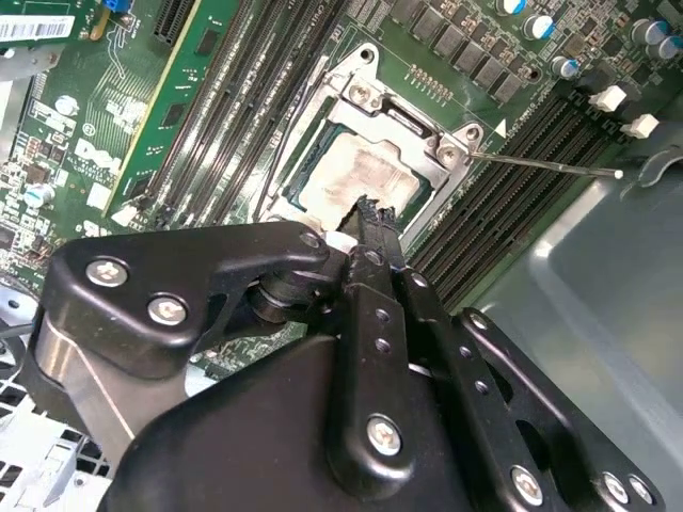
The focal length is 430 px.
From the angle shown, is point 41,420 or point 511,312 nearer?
point 511,312

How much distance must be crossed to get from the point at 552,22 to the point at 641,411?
138 millimetres

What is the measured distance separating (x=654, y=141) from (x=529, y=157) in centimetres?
5.0

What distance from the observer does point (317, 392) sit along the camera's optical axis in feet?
0.239

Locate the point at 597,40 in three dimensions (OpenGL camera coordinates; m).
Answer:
(0.101, 0.084, -0.164)

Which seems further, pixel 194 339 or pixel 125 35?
pixel 125 35

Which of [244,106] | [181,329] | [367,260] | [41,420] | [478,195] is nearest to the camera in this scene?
[181,329]

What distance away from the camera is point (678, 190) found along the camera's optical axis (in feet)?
0.529

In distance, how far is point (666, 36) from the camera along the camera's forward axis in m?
0.160

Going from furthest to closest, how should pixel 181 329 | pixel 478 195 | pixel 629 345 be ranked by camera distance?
pixel 478 195
pixel 629 345
pixel 181 329

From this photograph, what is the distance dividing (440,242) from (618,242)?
0.243 feet

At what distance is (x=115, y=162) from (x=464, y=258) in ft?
0.553

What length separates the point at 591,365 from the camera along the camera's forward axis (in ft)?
0.511

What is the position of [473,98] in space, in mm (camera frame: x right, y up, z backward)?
(55, 64, -175)

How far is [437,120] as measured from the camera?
17.8 centimetres

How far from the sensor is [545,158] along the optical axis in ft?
0.613

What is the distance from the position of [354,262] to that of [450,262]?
0.111m

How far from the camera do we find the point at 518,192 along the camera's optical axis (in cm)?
19.5

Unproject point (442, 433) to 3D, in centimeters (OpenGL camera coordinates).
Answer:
(1.9, -3.3, -7.7)

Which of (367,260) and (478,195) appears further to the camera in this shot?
(478,195)

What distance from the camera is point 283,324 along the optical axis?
11.0cm

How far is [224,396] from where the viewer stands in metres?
0.064

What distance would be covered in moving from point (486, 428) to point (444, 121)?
0.454 feet
